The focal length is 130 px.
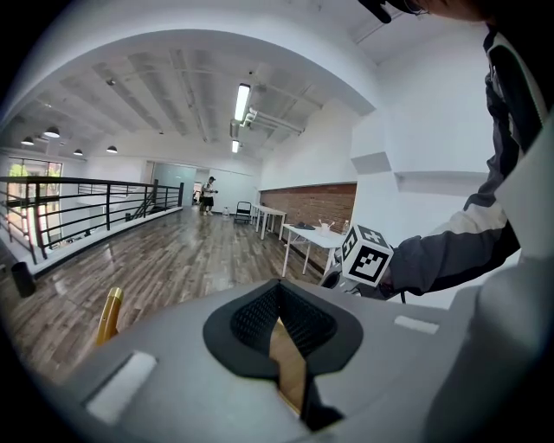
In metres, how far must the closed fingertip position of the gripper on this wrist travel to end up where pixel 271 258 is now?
2.296

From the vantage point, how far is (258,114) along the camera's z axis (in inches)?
89.50

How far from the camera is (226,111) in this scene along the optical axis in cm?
296.0

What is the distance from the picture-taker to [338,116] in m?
1.694

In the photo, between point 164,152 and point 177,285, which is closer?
point 177,285

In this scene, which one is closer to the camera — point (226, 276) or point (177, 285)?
point (177, 285)

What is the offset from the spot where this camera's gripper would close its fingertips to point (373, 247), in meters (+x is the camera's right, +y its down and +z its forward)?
(0.131, -0.010, 0.055)

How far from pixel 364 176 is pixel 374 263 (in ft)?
4.738

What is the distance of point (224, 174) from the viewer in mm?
5166

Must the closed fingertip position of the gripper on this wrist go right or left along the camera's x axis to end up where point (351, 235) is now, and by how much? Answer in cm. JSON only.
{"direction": "right", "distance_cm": 12.0}

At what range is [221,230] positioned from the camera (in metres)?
3.370

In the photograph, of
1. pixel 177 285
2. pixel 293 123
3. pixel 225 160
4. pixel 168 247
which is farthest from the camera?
pixel 225 160

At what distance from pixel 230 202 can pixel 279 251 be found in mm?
3685

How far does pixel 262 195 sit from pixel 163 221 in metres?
4.069

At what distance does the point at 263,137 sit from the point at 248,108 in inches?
58.38

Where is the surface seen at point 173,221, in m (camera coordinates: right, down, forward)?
(-3.064, 0.132, 3.201)

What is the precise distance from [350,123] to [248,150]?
15.507 ft

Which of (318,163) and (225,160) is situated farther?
(225,160)

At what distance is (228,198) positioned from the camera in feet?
17.556

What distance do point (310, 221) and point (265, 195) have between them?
3448mm

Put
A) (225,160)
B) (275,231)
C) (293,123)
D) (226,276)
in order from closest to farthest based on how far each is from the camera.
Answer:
(226,276)
(293,123)
(275,231)
(225,160)

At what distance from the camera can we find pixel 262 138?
379.1 cm

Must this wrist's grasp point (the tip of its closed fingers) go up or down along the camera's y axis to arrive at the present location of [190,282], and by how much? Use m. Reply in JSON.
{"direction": "down", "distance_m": 0.677}

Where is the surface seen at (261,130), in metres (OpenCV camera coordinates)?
(-0.483, -2.522, 3.334)

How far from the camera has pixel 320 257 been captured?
80.33 inches

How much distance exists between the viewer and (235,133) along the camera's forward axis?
325.2 centimetres

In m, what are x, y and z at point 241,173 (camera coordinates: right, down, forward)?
(-1.625, -1.911, 5.370)
